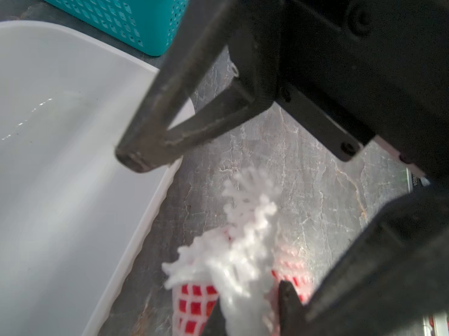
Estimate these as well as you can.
Operator: Find the left/right offset of the white tray near 59,213 relative to the tips of the gripper. Reply in plain English.
Robot: 162 millimeters left to line up with the white tray near 59,213.
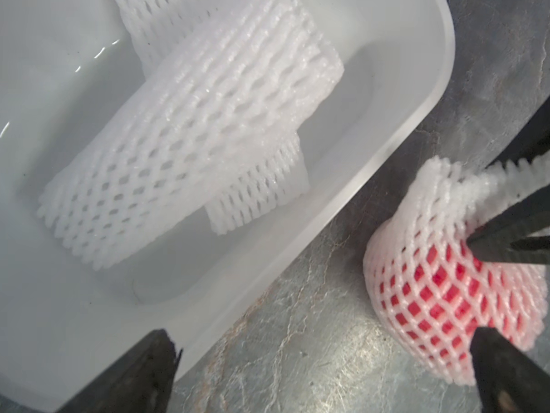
Operator: Find the left/right offset of the white plastic tub near 8,65 relative to the tips of the gripper. Reply in plain English.
Robot: 149 millimeters left to line up with the white plastic tub near 8,65.
